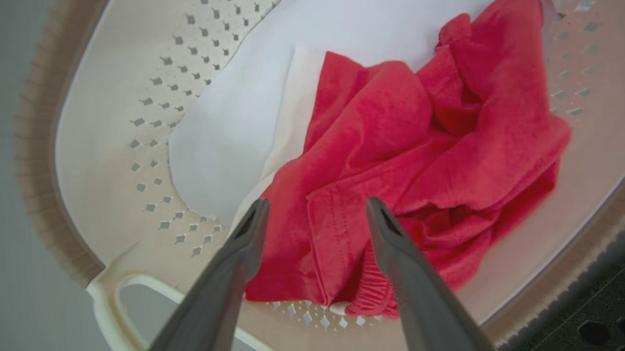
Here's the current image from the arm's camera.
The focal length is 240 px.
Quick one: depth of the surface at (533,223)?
about 13.0 centimetres
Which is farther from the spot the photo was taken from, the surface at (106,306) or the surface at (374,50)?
the surface at (374,50)
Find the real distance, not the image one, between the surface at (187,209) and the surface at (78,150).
about 7.7 centimetres
